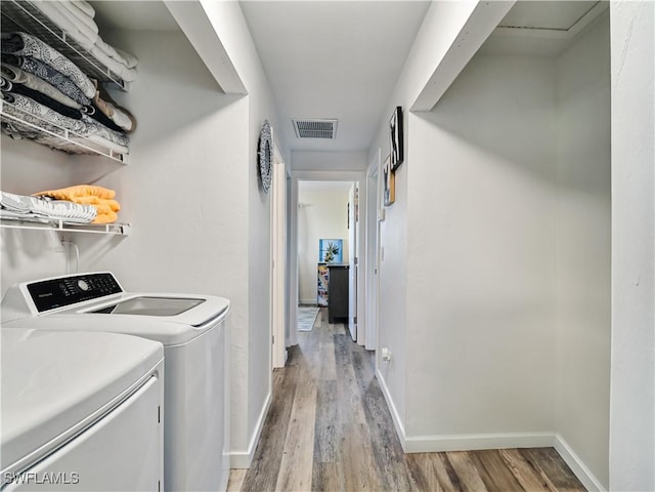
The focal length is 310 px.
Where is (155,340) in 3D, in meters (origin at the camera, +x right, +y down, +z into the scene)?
(-0.51, 0.28, 0.92)

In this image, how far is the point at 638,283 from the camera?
456 millimetres

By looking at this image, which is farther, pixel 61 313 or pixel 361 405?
pixel 361 405

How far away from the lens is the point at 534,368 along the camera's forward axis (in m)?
1.81

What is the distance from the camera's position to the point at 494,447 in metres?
1.80

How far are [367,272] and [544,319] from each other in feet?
6.43

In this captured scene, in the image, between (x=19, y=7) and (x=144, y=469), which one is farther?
(x=19, y=7)

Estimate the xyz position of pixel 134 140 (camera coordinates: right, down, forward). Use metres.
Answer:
(-0.98, -0.53, 1.58)

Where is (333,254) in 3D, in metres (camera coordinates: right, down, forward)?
(0.12, 0.18, 6.40)

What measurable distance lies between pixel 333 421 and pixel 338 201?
487 centimetres

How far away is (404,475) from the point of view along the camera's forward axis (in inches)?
63.6

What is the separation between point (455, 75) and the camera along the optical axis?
1.38 m

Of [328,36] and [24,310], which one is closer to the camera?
[24,310]

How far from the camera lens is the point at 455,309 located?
70.4 inches

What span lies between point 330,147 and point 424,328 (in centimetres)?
239

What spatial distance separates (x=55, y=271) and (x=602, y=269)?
2575 mm

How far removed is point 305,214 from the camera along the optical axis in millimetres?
6480

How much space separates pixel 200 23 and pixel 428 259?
1.49 m

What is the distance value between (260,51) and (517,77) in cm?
148

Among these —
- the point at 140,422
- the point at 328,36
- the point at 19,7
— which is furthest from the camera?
the point at 328,36

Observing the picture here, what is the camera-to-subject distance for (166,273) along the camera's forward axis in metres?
1.58

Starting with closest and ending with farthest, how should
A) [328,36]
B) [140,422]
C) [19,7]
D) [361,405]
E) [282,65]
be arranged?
[140,422] < [19,7] < [328,36] < [282,65] < [361,405]

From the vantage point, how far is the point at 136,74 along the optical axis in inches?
61.7
